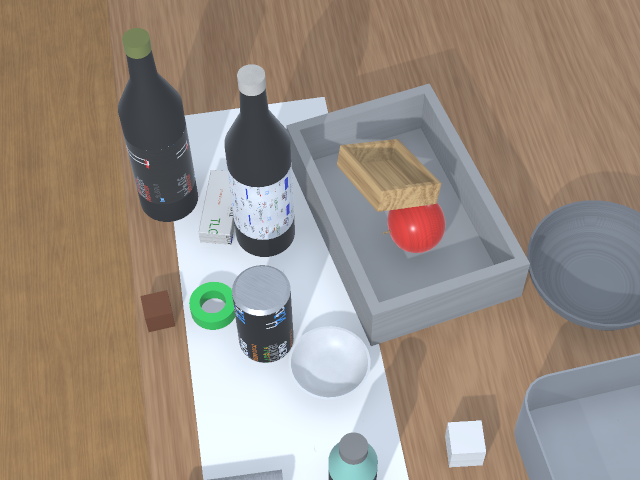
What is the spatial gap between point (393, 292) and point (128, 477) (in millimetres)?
980

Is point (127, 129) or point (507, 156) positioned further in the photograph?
point (507, 156)

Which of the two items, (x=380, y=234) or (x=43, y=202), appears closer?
(x=380, y=234)

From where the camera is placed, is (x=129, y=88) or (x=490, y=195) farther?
(x=490, y=195)

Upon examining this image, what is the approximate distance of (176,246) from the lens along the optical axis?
4.776ft

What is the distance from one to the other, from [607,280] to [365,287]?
12.44 inches

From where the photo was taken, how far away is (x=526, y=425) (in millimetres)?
1244

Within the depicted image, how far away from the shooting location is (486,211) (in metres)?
1.398

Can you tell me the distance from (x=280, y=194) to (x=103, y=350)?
1.102m

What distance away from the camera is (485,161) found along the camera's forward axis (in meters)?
1.525

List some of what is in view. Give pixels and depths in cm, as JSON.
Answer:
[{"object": "bottle", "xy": [156, 135], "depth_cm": 132.8}, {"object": "bowl", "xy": [329, 362], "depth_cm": 135.6}]

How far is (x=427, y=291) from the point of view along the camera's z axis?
1.327 meters

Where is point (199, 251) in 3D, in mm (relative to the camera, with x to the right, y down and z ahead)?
(-153, 15, 1450)

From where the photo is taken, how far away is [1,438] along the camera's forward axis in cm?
223.1

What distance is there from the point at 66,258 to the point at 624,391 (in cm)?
145.1

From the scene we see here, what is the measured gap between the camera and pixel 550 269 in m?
1.419

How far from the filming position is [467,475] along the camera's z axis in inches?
50.46

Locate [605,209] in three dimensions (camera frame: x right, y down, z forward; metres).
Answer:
(0.358, -0.038, 1.428)
